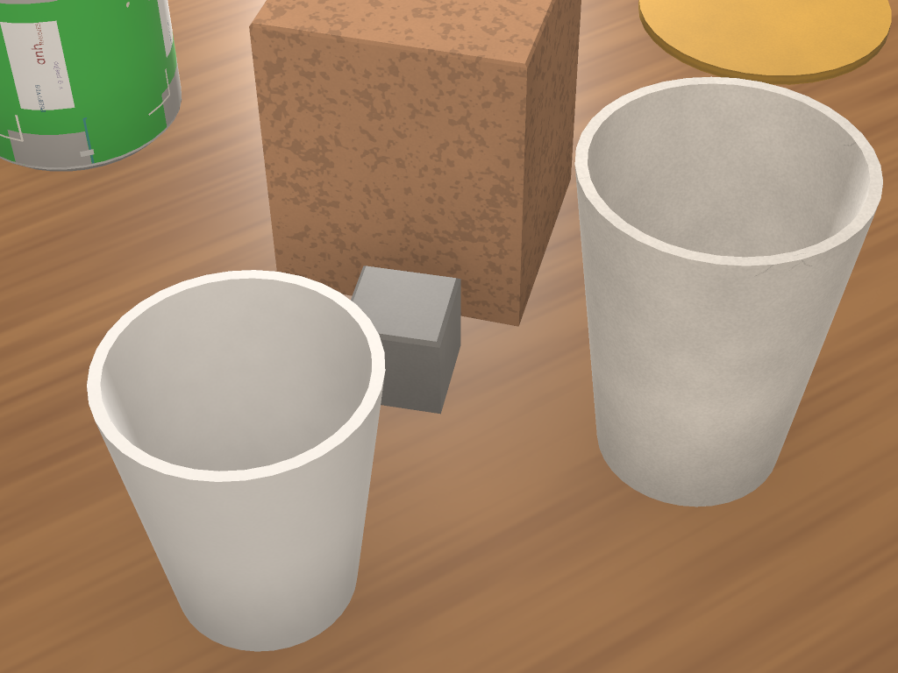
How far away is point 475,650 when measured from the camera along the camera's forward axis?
0.390 m

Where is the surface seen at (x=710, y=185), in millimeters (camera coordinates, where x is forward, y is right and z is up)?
(416, 70, 40)

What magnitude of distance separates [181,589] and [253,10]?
29.1 cm

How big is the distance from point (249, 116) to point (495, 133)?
15.4 centimetres

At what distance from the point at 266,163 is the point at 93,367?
0.392ft

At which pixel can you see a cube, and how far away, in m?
(413, 333), 0.431 m

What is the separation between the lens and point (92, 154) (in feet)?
1.716

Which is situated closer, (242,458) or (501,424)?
(242,458)

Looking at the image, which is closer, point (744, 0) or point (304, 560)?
point (304, 560)

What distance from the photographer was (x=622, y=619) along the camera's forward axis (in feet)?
1.302

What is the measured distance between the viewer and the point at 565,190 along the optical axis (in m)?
0.516

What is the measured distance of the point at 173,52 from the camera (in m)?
0.536

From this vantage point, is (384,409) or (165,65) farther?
(165,65)

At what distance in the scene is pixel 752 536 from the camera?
415 mm

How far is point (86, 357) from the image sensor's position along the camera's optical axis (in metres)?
0.466

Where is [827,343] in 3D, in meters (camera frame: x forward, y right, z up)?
(0.468, 0.114, -0.002)

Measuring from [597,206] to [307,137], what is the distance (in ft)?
0.373

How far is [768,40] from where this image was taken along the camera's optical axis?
0.577 m
